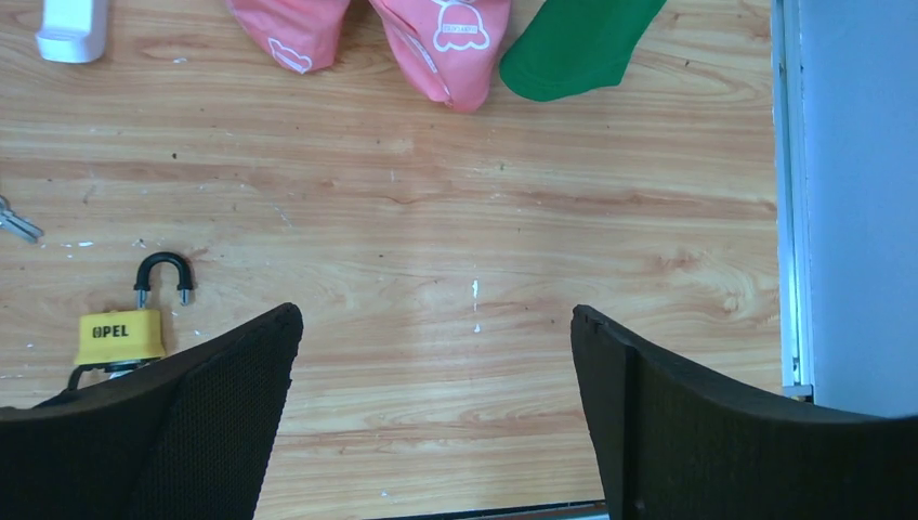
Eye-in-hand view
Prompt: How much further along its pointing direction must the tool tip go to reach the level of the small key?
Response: 142 millimeters

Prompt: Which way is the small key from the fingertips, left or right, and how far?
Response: 297 millimeters left

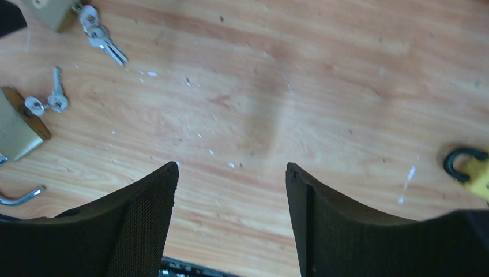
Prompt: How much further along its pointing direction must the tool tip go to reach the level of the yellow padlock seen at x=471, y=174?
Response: 48 millimeters

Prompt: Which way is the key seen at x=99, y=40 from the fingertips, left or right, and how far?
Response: 137 millimeters left

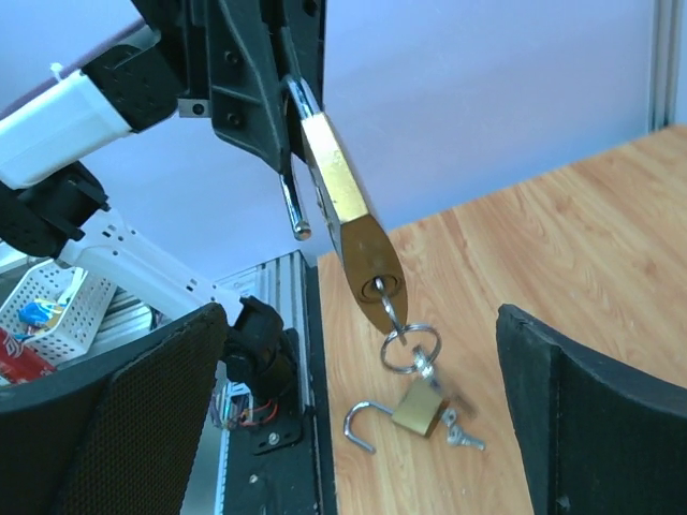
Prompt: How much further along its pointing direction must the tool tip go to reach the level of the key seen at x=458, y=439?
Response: 96 millimeters

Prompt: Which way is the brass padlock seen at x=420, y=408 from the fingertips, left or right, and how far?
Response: 53 millimeters right

